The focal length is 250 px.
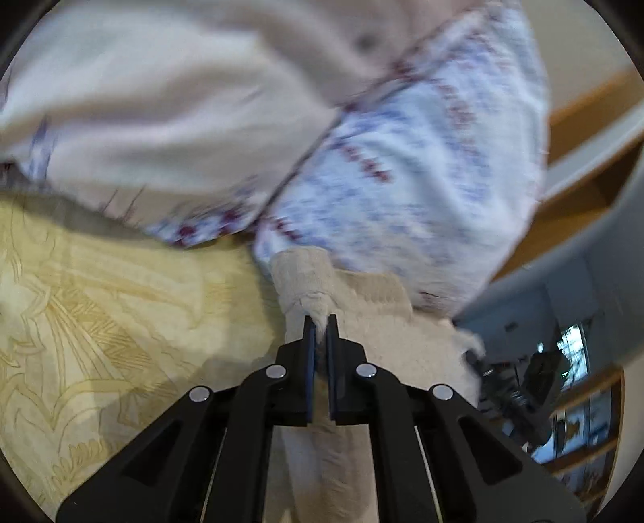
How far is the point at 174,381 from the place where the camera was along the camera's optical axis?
97mm

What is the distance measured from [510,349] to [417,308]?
4.703 m

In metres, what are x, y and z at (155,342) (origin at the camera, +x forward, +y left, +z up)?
(0.099, 0.083, -0.040)

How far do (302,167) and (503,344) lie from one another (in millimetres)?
4853

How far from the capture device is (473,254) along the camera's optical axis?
0.211 meters

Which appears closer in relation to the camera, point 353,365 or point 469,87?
point 353,365

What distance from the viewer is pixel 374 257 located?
0.550 ft

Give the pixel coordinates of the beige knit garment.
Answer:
(386,342)

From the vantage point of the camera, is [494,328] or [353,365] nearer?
[353,365]

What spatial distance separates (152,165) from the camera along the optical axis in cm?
7.5

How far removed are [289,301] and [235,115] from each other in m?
0.097

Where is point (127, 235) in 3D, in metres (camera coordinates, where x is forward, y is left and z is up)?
(0.107, 0.109, 0.015)

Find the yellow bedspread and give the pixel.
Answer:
(100, 322)

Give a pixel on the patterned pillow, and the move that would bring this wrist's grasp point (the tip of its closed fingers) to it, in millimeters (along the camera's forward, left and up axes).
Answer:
(402, 160), offset (6, -50, 97)

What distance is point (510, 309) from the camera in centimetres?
336.3

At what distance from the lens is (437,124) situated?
132 millimetres

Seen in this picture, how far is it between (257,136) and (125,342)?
11.7 cm

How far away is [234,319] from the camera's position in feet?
0.463

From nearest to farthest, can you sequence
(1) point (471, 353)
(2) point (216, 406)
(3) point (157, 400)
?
(2) point (216, 406) → (3) point (157, 400) → (1) point (471, 353)

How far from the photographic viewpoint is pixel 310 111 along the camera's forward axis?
11.6 centimetres
